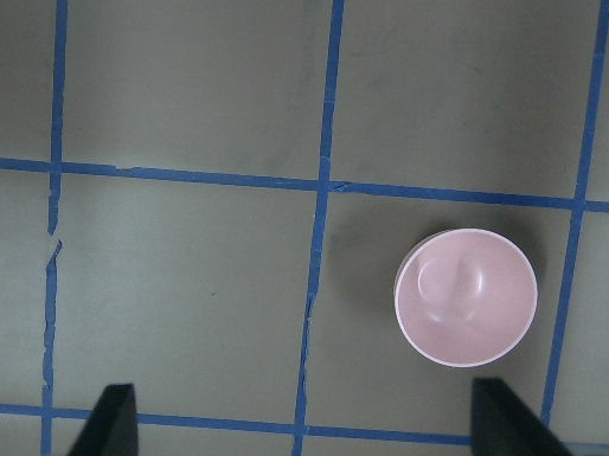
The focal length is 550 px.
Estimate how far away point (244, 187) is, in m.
0.500
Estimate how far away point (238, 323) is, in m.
0.516
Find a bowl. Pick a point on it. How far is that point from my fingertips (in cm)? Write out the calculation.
Where the fingertips would meet: at (300, 394), depth ≈ 16.0 cm
Bowl: at (466, 294), depth ≈ 51.2 cm
Forward = object depth - fingertip depth = 51.2 - 16.0 = 35.2 cm
Right of the fingertips ≈ 18.1 cm
Down from the fingertips ≈ 3.4 cm
Total distance = √(forward² + right² + down²) = √(35.2² + 18.1² + 3.4²) = 39.7 cm
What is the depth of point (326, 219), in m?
0.505
